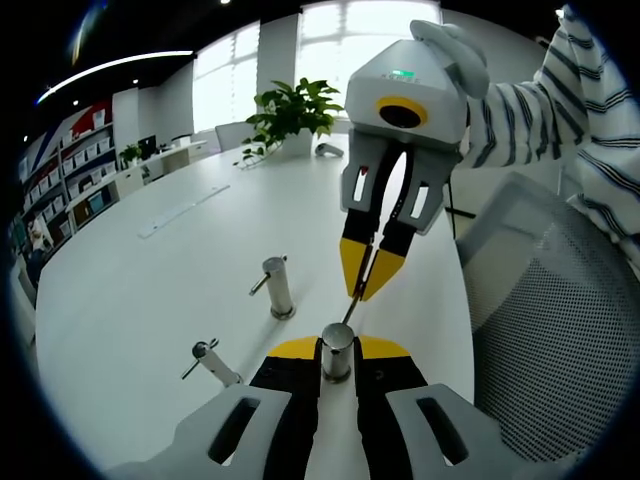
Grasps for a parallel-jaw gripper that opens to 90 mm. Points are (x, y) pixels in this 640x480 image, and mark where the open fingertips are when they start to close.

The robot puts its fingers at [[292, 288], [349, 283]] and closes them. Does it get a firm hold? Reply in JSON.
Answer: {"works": false, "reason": "finger_hits_object"}

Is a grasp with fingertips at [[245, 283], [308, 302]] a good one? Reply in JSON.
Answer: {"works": true}

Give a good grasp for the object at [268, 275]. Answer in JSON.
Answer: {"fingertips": [[256, 278], [299, 303]]}

